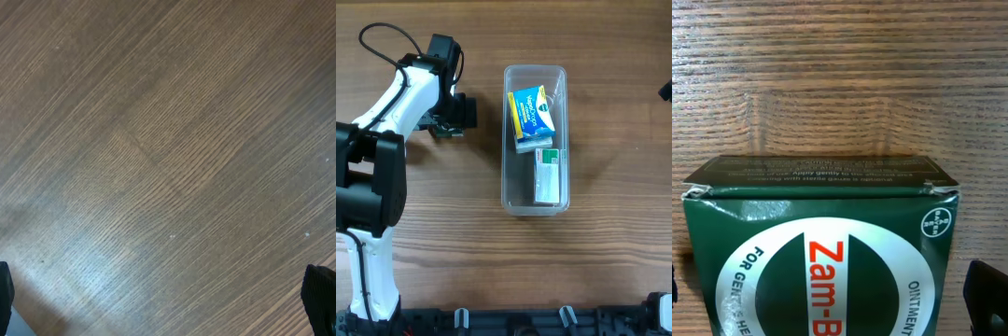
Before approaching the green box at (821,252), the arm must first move 0.1 cm to the right and 2.3 cm up.
